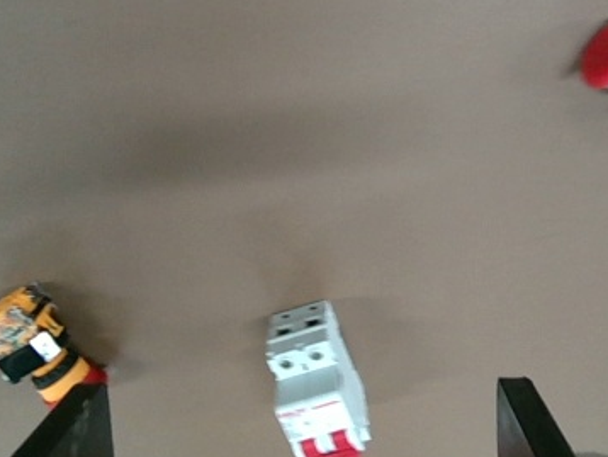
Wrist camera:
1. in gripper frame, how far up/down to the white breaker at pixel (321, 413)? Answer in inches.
3.8 down
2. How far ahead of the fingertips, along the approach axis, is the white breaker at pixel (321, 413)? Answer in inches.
6.6
